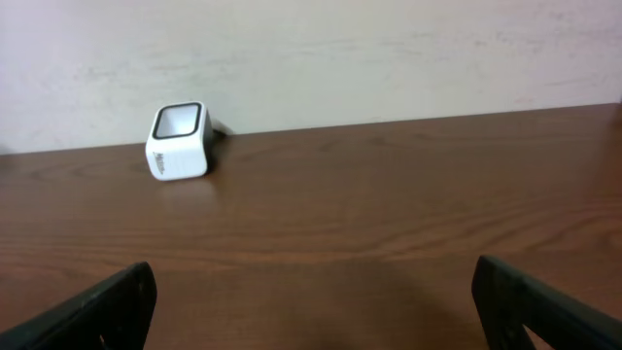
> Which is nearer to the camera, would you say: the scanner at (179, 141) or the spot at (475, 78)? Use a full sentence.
In this photo, of the scanner at (179, 141) and the spot at (475, 78), the one closer to the camera is the scanner at (179, 141).
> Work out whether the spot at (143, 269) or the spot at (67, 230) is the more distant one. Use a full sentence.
As for the spot at (143, 269) and the spot at (67, 230), the farther away is the spot at (67, 230).
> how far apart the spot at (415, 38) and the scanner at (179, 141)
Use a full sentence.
The distance of the spot at (415, 38) from the scanner at (179, 141) is about 409 millimetres.
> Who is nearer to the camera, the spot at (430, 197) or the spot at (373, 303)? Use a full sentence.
Comparing how far the spot at (430, 197) and the spot at (373, 303) are from the camera, the nearer is the spot at (373, 303).
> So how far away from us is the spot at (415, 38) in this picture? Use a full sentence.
From where the picture was taken, the spot at (415, 38) is about 517 millimetres away.
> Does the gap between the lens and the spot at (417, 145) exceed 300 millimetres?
yes
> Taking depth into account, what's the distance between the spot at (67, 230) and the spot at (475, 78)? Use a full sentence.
distance from the spot at (67, 230) to the spot at (475, 78) is roughly 667 millimetres
